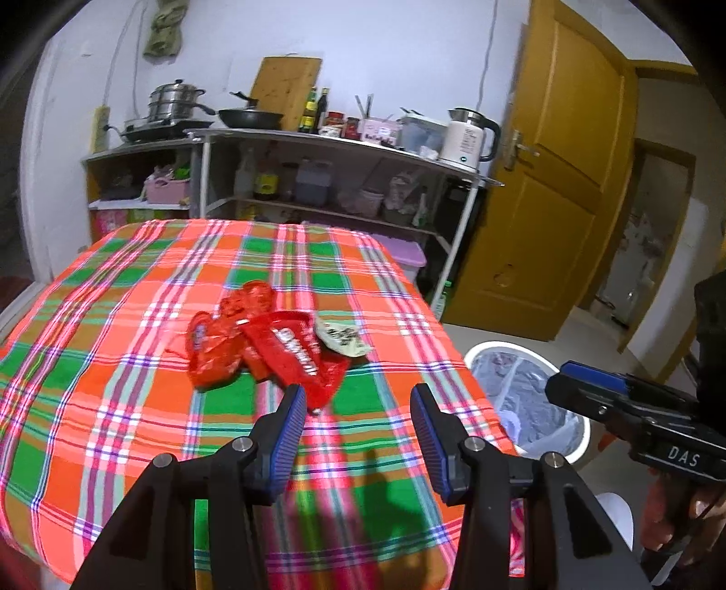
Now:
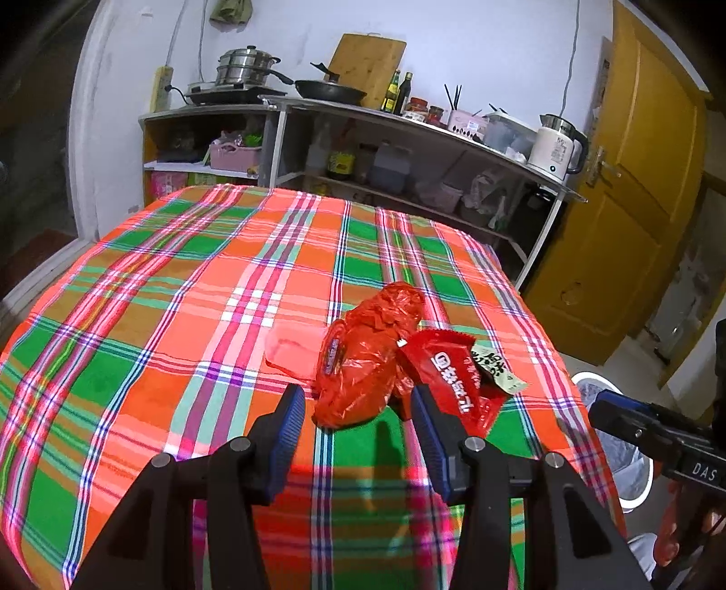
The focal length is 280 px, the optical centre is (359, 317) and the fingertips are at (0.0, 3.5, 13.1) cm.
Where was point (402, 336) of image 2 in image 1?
[247, 317]
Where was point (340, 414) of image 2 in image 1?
[199, 374]
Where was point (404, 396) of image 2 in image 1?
[250, 361]
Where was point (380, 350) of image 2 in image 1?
[228, 328]
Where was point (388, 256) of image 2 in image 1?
[276, 263]
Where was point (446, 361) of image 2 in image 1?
[290, 335]
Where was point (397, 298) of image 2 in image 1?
[249, 293]
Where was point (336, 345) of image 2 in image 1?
[203, 329]
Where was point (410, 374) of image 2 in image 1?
[252, 344]
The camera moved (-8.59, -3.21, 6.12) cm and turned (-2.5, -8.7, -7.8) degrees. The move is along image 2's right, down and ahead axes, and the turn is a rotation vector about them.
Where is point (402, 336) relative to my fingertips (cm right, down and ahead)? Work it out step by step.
Match in image 1: (247, 317)
Lens distortion: too large to triangulate
Depth by eye ≈ 17.4 cm
Right of the camera = (x − centre x) × depth ÷ focal length = (402 − 359) × 17.4 ÷ 280 = 2.7 cm
Down from the camera = (y − centre y) × depth ÷ focal length = (336 − 317) × 17.4 ÷ 280 = 1.2 cm
Offset = (right, down, depth) − fingertips = (2.7, 1.2, 17.4) − (0.0, 3.5, 13.1) = (2.7, -2.3, 4.3) cm
If I closed now, would that point be between the fingertips? no
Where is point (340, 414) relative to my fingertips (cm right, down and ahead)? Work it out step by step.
Match in image 1: (199, 374)
Lens distortion: too large to triangulate
Depth by eye ≈ 14.0 cm
Right of the camera ≈ -1.0 cm
Down from the camera ≈ 5.1 cm
Offset = (right, down, depth) − fingertips = (-1.0, 5.1, 14.0) − (0.0, 3.5, 13.1) = (-1.0, 1.6, 0.9) cm
If I closed now, would that point be between the fingertips? maybe
